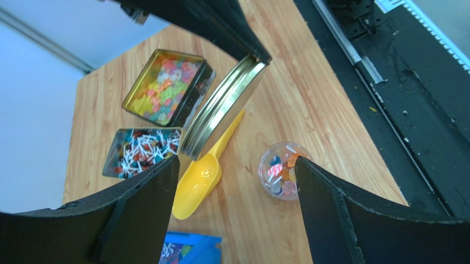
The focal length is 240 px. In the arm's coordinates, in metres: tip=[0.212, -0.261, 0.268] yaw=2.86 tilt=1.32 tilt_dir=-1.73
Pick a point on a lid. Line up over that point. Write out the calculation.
Lid: pixel (221, 109)
Where the gripper would land: (312, 209)
Error right in the picture ~ 0.006 m (as if seen from straight overhead; perspective puts the point's pixel left of the landing spot)
Error up in the picture ~ 0.023 m
Picture right, in the arm's axes = (cos(yaw), sin(yaw)) = (cos(2.86), sin(2.86)) = (-0.961, 0.278)
Picture up, in the arm's axes = (-sin(yaw), cos(yaw)) = (-0.278, -0.961)
Move = error right * picture right + error up * picture up = 0.006 * (-0.961, 0.278) + 0.023 * (-0.278, -0.961) = (-0.012, -0.020) m
New position = tip + move = (0.212, -0.261) + (-0.012, -0.020) = (0.200, -0.281) m
Length of the move = sqrt((-0.012)**2 + (-0.020)**2) = 0.023 m
Lined up before moving (within 0.02 m)? 0.023 >= 0.02, so no
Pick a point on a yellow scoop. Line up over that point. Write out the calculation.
Yellow scoop: pixel (199, 180)
Where the gripper would land: (312, 209)
Error right in the picture ~ -0.188 m
Error up in the picture ~ 0.056 m
Picture right, in the arm's axes = (cos(yaw), sin(yaw)) = (cos(2.86), sin(2.86)) = (-0.961, 0.278)
Picture up, in the arm's axes = (-sin(yaw), cos(yaw)) = (-0.278, -0.961)
Move = error right * picture right + error up * picture up = -0.188 * (-0.961, 0.278) + 0.056 * (-0.278, -0.961) = (0.165, -0.106) m
New position = tip + move = (0.212, -0.261) + (0.165, -0.106) = (0.377, -0.367) m
Length of the move = sqrt(0.165**2 + (-0.106)**2) = 0.196 m
Lined up before moving (within 0.02 m)? 0.196 >= 0.02, so no
